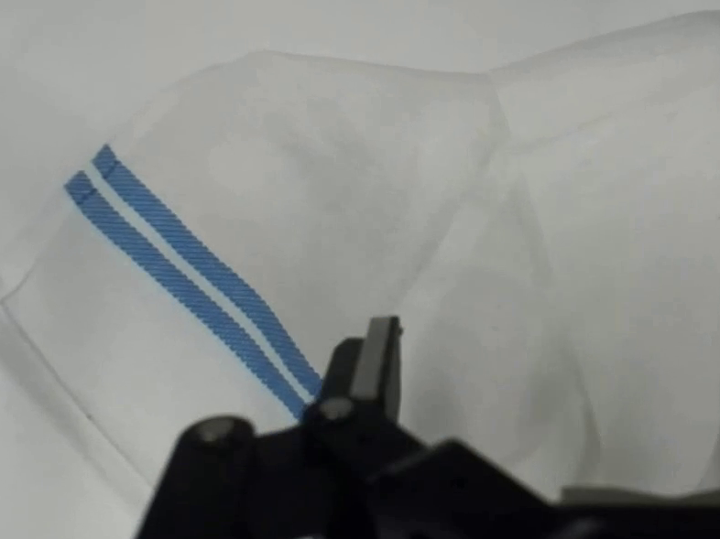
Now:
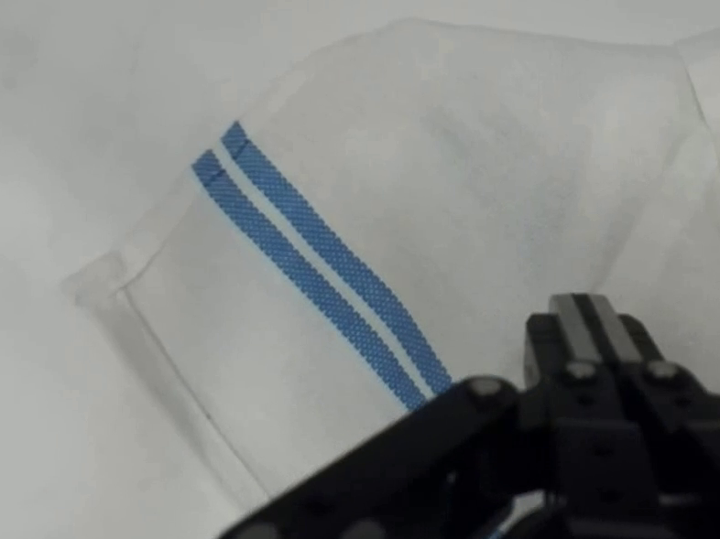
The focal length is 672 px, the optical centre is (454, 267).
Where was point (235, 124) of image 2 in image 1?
[105, 147]
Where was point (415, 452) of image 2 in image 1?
on the gripper
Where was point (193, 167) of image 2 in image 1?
[66, 187]
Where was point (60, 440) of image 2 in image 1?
out of view
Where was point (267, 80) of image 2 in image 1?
[137, 105]
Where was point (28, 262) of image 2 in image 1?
out of view
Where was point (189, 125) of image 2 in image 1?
[61, 148]
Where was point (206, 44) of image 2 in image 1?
[76, 71]
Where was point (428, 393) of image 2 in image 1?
[291, 381]
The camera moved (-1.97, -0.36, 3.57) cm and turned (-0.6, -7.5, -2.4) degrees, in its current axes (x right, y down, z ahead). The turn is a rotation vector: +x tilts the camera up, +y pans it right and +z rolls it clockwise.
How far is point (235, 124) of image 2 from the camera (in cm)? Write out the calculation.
In image 1: (105, 147)
Lens distortion: small
Corrected for the turn = (105, 147) rotated by (0.6, 7.5, 2.4) degrees = (215, 135)
Shift in x = 215 - 235 = -20 px
Pixels from centre = 215 - 454 = -239 px
Depth = (focal length × move right - pixels from centre × move ahead) / shift = (672 × (-1.97) - (-239) × 3.57) / (-20) = (-1323.84 - (-853.23)) / (-20) = -470.61 / (-20) = 23.5 cm
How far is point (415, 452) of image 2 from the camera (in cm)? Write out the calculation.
In image 1: it moves with the camera, so can't triangulate
Depth ≈ 10.5 cm
